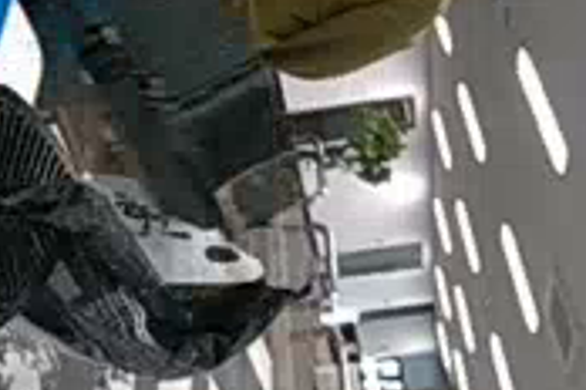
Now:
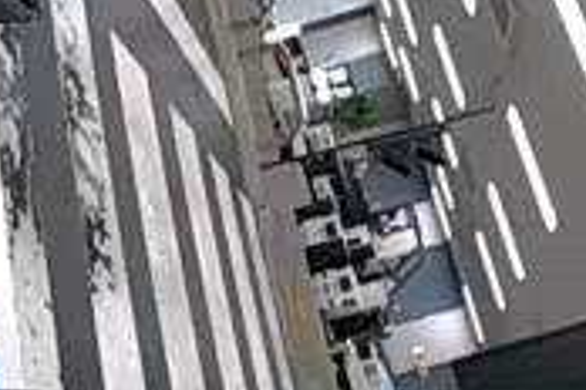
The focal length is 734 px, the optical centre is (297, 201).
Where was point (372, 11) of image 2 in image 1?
[431, 310]
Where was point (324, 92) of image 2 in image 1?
[373, 383]
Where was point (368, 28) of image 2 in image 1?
[426, 326]
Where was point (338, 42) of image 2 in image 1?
[394, 334]
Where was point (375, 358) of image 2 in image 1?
out of view
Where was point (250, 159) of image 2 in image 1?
out of view
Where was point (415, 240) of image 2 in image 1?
out of view
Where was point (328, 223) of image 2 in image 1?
out of view
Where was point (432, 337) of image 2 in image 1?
out of view
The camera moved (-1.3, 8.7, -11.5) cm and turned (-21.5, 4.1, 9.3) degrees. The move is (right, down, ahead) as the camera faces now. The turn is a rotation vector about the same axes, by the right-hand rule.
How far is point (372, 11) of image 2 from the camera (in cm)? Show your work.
Same point in image 1: (431, 310)
Lens distortion: small
Without the rotation = (431, 310) rotated by (21.5, -4.1, -9.3) degrees = (372, 13)
Shift in y = 13 - 11 = 2 px, too small to triangulate
Depth ≈ 764.7 cm
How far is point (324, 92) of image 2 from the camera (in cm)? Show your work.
Same point in image 1: (373, 383)
Lens distortion: small
Without the rotation = (373, 383) rotated by (21.5, -4.1, -9.3) degrees = (324, 94)
Shift in y = 94 - 92 = 2 px, too small to triangulate
Depth ≈ 779.7 cm
